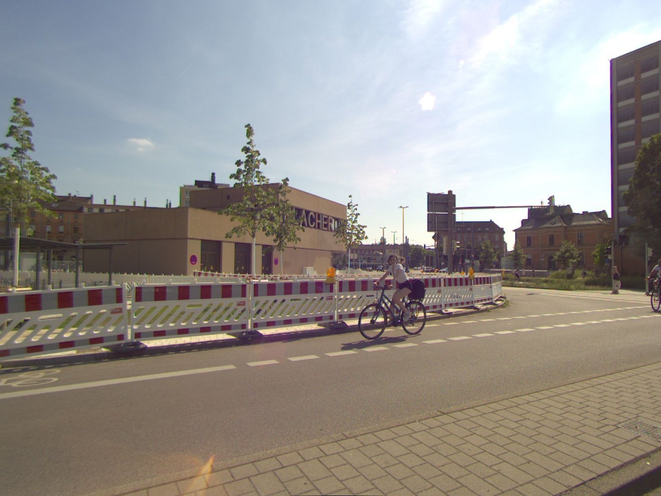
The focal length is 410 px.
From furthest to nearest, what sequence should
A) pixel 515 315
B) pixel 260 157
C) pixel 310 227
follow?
pixel 310 227, pixel 260 157, pixel 515 315

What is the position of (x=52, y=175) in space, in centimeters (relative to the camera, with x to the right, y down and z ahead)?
(-827, -209, 1236)

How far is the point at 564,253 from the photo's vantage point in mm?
50483

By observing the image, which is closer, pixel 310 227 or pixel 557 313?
pixel 557 313

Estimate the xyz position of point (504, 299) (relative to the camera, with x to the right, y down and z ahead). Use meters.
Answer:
(7.26, 2.07, 16.78)

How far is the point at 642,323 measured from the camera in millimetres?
9587

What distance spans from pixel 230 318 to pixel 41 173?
7059mm

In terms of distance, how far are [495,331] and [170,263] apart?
764 inches

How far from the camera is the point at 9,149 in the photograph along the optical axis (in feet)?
37.0

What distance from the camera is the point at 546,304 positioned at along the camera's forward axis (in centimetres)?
1471

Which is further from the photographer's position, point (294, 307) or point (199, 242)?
point (199, 242)

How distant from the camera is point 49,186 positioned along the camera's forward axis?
36.9ft

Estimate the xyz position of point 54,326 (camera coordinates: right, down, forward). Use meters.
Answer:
(-6.64, 1.82, 9.96)

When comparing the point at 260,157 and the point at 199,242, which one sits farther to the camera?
the point at 199,242

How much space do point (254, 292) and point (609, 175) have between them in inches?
3277

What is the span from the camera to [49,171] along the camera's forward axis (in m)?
12.3

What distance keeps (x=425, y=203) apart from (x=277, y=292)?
19.0 metres

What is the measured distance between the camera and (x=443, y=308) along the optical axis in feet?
39.8

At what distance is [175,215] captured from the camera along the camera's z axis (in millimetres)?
23298

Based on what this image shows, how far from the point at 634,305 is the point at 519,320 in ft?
23.6

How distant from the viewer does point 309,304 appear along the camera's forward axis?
51.3 ft

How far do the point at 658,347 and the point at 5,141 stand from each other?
1567 cm

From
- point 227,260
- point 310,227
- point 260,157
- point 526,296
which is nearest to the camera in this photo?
point 260,157
